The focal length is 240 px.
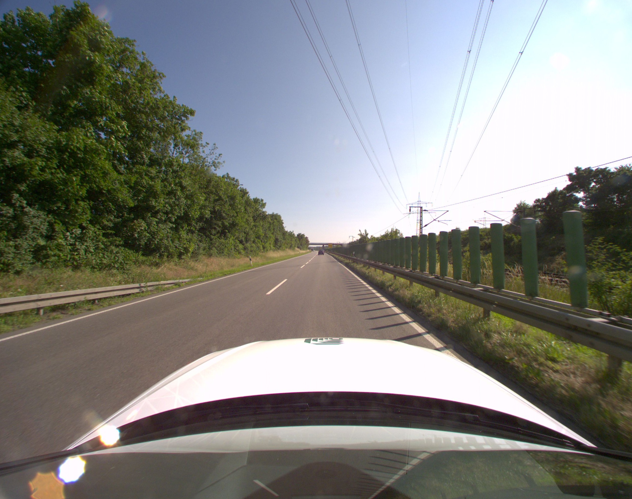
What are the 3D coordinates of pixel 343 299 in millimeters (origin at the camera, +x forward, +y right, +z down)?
(7237, 694, 1551)

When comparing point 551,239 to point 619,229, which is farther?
point 551,239

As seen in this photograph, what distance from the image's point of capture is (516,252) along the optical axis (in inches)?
1504

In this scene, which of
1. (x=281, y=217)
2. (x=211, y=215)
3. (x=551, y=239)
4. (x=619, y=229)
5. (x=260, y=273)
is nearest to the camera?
(x=260, y=273)

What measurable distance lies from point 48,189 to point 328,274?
1246 cm

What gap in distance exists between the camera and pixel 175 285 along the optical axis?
1042 centimetres

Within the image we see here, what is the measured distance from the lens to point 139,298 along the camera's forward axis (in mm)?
7796

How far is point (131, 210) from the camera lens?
13.8 meters

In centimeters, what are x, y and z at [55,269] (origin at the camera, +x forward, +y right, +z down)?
(902, -1009, 79)

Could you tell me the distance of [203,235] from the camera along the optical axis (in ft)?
68.8

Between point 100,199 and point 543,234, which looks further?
point 543,234

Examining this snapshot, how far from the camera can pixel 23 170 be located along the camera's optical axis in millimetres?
7533

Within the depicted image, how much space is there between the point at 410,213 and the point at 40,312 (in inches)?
1218

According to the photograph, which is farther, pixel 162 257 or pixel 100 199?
pixel 162 257

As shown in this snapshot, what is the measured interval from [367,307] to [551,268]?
36.2 meters

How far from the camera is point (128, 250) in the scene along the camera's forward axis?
498 inches

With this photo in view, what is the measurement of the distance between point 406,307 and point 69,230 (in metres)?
13.2

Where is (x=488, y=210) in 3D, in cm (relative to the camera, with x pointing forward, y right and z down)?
(2946, 2092, -468)

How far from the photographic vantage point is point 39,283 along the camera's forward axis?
310 inches

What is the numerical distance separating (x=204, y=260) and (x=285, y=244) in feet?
140

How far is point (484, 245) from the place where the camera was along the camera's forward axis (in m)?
47.1

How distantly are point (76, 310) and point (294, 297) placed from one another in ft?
19.0

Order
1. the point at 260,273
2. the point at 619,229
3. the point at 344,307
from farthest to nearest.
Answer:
the point at 619,229
the point at 260,273
the point at 344,307
